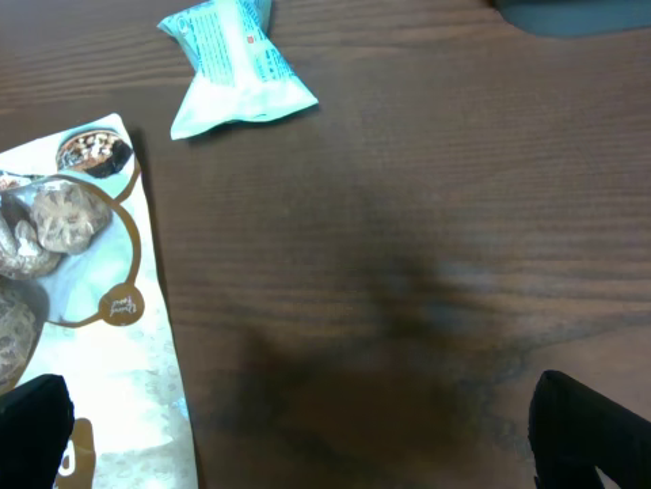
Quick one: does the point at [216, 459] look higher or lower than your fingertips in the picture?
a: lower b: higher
a

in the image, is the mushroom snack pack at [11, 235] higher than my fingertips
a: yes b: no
a

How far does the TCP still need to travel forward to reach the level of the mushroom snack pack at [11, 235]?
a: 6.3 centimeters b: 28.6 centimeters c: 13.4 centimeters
c

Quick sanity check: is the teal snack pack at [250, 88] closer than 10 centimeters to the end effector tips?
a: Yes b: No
b

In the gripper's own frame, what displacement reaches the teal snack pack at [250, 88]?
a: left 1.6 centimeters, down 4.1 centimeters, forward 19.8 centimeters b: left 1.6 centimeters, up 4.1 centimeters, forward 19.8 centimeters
b

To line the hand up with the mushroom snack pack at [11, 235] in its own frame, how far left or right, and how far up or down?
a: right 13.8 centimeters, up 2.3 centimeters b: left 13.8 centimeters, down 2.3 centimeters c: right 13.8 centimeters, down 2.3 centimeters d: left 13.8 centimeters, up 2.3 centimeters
b

